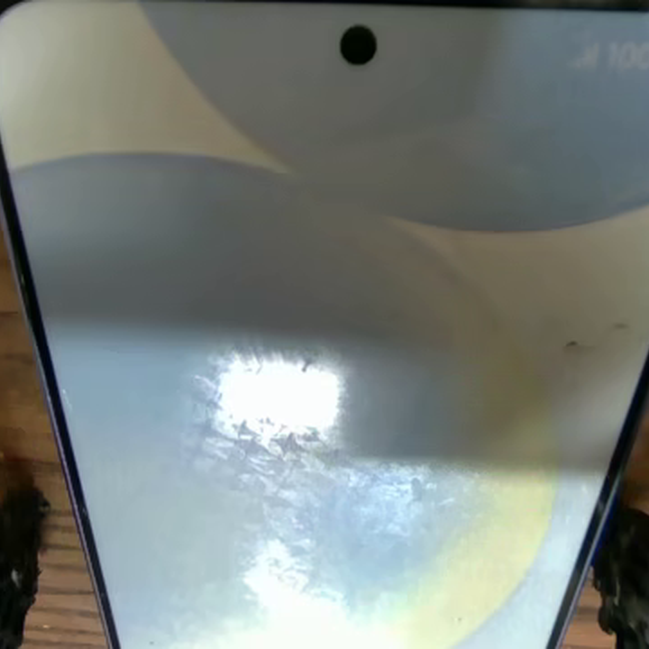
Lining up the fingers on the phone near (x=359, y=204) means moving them 0.5 centimetres to the right and 5.6 centimetres up.
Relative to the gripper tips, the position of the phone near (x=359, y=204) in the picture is higher.
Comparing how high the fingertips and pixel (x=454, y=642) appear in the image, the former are higher.
